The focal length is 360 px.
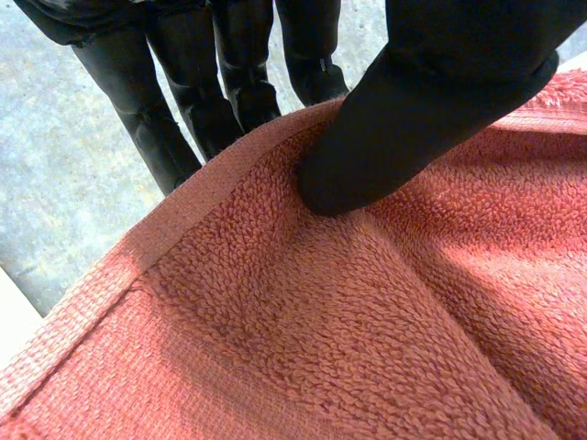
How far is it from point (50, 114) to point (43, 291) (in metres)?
0.297

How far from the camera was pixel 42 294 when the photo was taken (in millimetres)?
609

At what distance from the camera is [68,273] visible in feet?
2.007

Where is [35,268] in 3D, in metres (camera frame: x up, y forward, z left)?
(-0.076, 0.599, 0.435)

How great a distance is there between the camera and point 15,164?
56.3cm

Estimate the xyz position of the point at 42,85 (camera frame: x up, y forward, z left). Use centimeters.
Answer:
(21.3, 55.1, 38.9)

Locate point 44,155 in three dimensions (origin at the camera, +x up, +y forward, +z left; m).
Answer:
(0.108, 0.570, 0.399)

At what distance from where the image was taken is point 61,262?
23.87 inches

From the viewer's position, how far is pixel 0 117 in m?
0.547

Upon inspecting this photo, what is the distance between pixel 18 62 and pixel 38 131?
0.101m

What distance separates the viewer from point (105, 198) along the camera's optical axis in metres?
0.602

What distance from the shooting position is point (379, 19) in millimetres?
646

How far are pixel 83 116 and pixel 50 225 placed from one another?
0.613 feet

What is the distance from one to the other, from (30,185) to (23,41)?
8.51 inches

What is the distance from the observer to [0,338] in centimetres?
50.2

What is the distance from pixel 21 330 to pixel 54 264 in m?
0.112

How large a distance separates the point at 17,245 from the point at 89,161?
181mm

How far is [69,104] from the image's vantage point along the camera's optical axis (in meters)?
0.564
